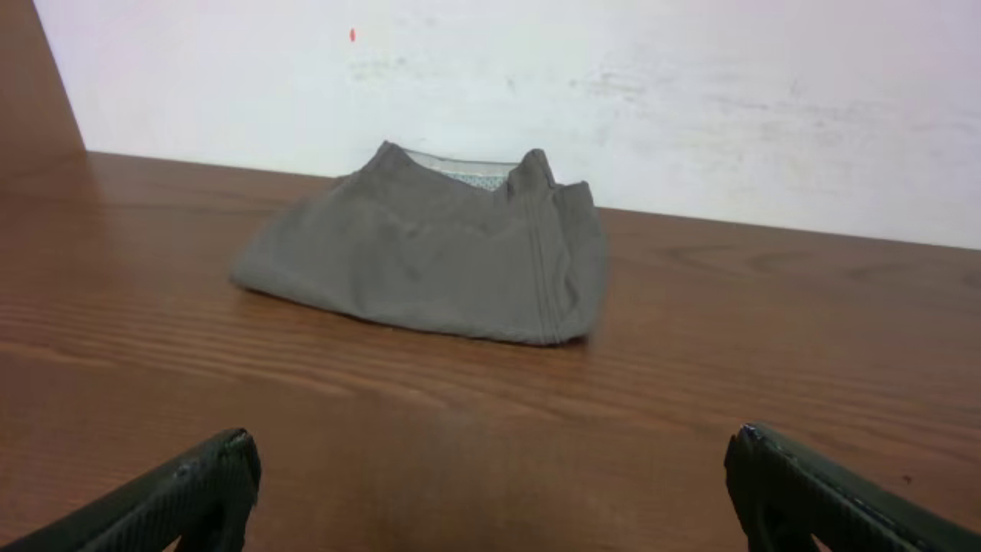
Please estimate how far the grey cloth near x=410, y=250 lies ahead of the gripper tips along its pointing axis. (Unit: mm) Roughly is fine. Just the number. 336
Sideways, where's the grey cloth compared to the fingertips, in mm? Roughly is fine. Just the number. Positive means left. 74
